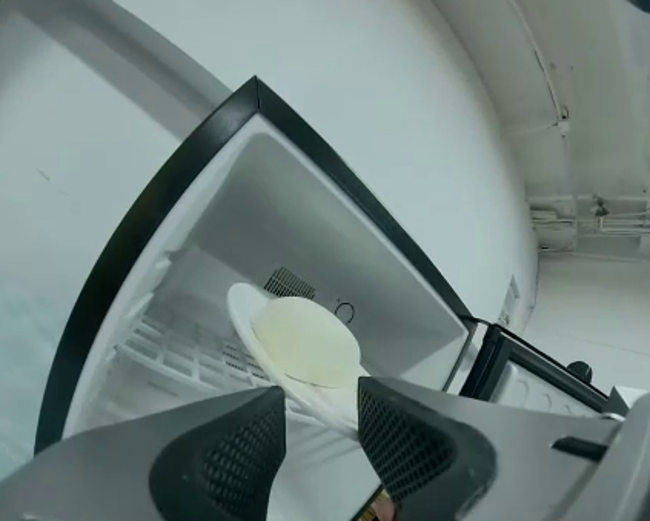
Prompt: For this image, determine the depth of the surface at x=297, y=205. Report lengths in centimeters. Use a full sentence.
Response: The z-distance from the camera to the surface at x=297, y=205 is 20.7 cm.

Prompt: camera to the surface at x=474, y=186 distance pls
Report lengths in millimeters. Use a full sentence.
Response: In this image, the depth of the surface at x=474, y=186 is roughly 1126 mm.

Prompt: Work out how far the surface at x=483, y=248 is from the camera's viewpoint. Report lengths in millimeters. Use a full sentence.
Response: In this image, the depth of the surface at x=483, y=248 is roughly 1229 mm.

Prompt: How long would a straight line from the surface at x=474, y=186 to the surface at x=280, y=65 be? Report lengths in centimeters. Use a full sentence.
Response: The distance of the surface at x=474, y=186 from the surface at x=280, y=65 is about 112.0 cm.

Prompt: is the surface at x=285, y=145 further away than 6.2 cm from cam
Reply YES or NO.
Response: YES

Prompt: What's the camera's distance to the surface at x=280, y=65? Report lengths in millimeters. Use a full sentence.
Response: The depth of the surface at x=280, y=65 is 565 mm.

